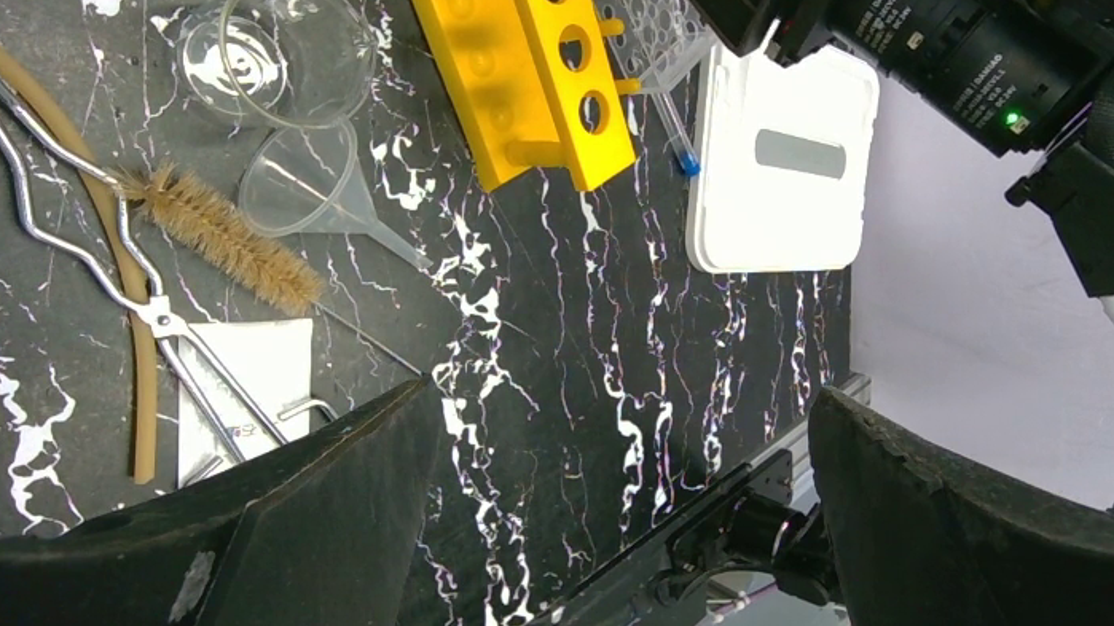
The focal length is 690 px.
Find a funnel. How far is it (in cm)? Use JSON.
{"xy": [302, 188], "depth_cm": 32.7}
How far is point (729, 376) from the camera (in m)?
0.637
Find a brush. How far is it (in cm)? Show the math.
Position in the image: (184, 206)
Endpoints: (206, 257), (238, 212)
Span in the image = √((238 - 206)² + (257 - 212)²) = 55 px
Actual span ≈ 2.4 cm
Distance from the camera = focal length · actual span / span in the image = 690 · 2.4 / 55 = 30.1 cm
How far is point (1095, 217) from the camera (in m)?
0.275
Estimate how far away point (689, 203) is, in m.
0.552
